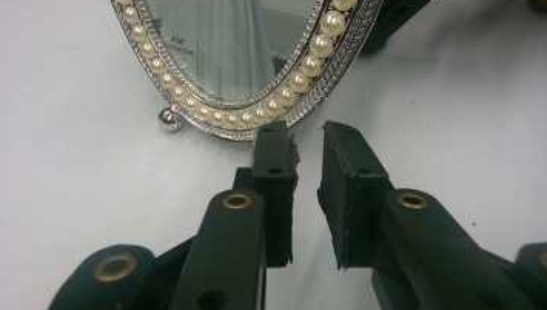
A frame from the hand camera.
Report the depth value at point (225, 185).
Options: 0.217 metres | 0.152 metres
0.152 metres
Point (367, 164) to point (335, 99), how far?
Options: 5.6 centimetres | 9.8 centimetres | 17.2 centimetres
9.8 centimetres
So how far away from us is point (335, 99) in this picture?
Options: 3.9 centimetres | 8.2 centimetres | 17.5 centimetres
17.5 centimetres
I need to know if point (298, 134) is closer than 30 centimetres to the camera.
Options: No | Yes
Yes
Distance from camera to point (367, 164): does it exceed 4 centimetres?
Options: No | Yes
Yes
